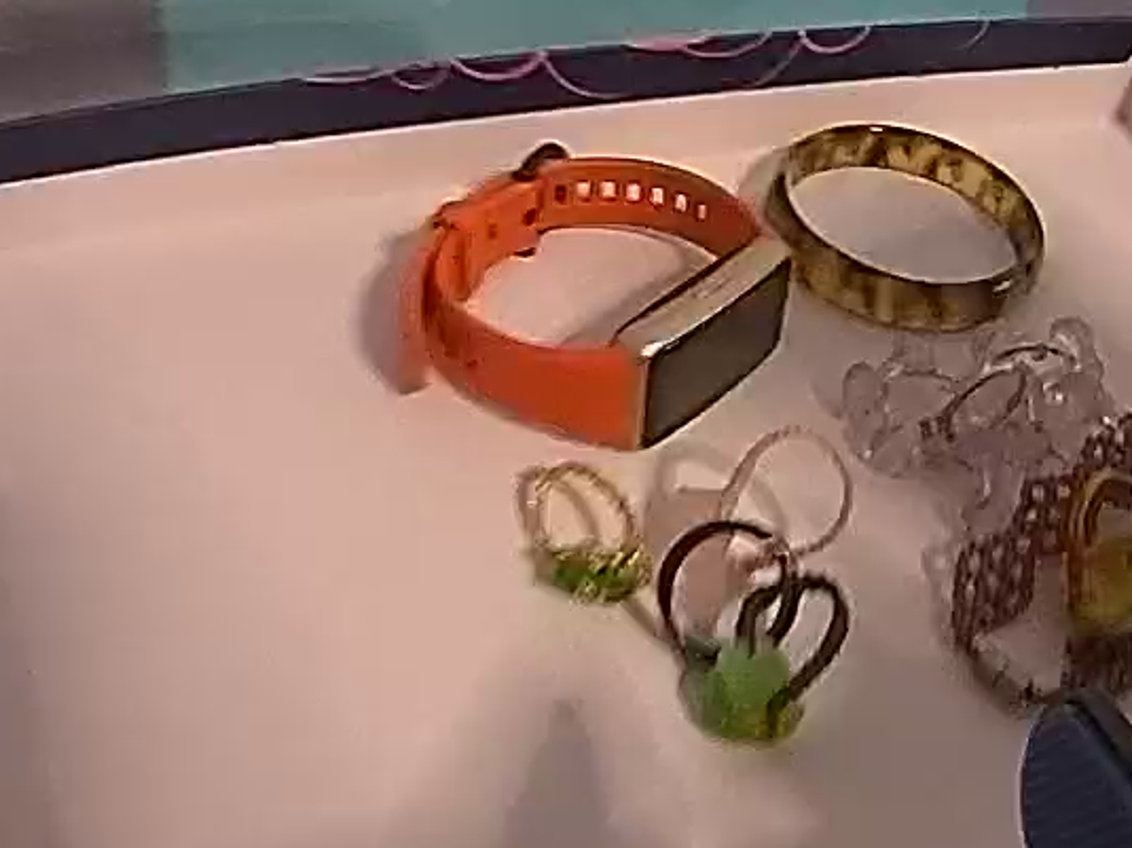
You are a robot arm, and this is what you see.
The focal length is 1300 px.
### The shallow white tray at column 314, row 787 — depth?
The shallow white tray at column 314, row 787 sits about 175 millimetres away.

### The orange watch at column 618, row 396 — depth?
The orange watch at column 618, row 396 sits about 214 millimetres away.

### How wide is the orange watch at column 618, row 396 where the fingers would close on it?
Best guess: 67 millimetres.

